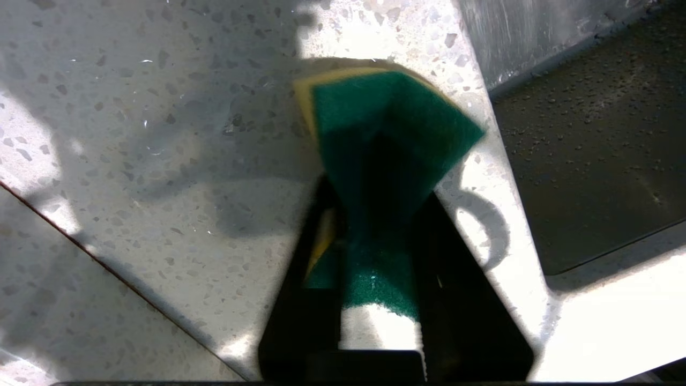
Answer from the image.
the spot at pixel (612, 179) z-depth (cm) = 21.1
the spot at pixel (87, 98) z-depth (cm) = 10.5
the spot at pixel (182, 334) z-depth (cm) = 15.5
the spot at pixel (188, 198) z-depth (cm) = 12.5
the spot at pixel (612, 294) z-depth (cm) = 17.1
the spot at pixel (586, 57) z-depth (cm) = 30.9
